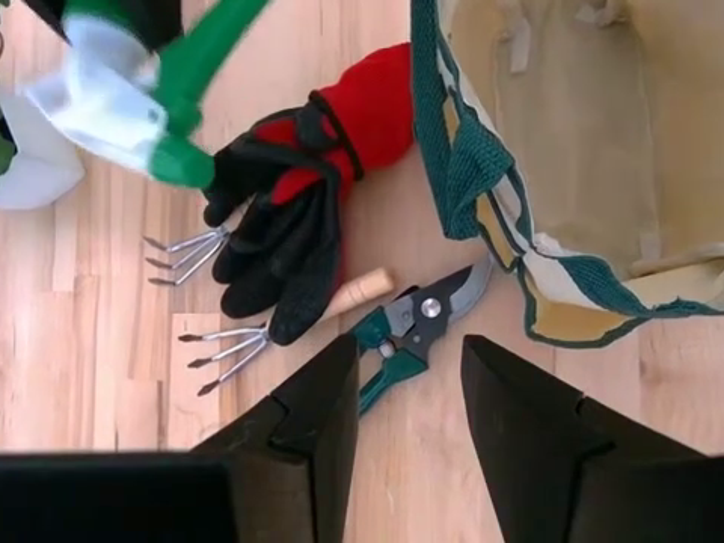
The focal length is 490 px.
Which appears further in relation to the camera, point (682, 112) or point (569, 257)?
point (682, 112)

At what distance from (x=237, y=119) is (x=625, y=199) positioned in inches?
10.77

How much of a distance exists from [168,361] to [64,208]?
0.535 ft

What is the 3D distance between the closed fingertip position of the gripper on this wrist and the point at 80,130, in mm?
136

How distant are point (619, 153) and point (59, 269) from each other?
0.428 m

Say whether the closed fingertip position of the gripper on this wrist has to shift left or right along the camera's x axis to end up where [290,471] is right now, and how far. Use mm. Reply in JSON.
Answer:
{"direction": "left", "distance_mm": 20}

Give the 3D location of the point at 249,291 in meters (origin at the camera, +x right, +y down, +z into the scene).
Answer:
(-0.074, 0.013, 0.323)

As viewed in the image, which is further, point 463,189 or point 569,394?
point 463,189

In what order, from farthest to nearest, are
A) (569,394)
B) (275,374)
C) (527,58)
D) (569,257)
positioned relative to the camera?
(275,374)
(527,58)
(569,257)
(569,394)

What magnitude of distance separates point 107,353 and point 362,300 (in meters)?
0.219

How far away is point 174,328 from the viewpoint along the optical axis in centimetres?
37.2

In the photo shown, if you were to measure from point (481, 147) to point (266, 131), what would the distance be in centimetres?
16.2

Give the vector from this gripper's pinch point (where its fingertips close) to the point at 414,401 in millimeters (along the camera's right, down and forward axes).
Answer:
(22, 65, 209)

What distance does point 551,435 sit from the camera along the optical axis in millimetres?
64

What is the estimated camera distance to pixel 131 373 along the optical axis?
380 mm

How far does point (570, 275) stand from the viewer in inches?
6.72

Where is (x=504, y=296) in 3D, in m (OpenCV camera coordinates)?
(0.090, 0.016, 0.306)

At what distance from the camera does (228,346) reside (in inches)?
14.11

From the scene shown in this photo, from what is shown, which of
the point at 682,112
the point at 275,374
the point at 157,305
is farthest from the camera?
the point at 157,305

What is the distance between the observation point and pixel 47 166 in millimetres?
369

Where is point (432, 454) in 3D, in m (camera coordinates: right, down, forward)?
(0.045, 0.118, 0.312)

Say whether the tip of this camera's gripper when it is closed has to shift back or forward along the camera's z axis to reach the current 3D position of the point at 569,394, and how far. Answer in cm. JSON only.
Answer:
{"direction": "back", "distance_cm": 3.5}

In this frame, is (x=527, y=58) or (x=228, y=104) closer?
(x=527, y=58)

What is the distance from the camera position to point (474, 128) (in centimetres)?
16.6

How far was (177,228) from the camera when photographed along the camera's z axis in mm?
378

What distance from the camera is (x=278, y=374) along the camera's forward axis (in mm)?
345

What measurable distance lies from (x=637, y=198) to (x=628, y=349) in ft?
0.293
